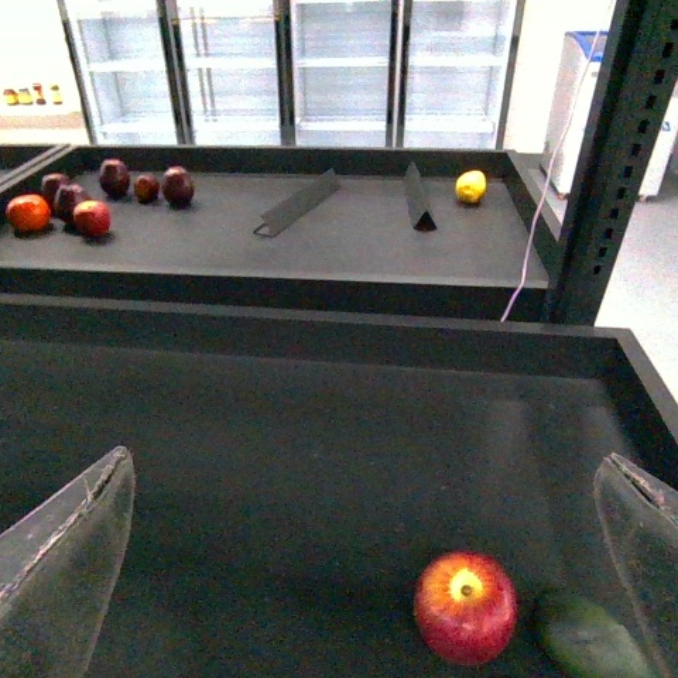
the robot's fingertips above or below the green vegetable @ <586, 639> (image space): above
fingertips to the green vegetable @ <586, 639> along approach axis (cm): 18.3
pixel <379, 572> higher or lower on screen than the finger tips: lower
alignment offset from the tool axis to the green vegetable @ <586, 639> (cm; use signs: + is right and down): (19.8, 34.1)
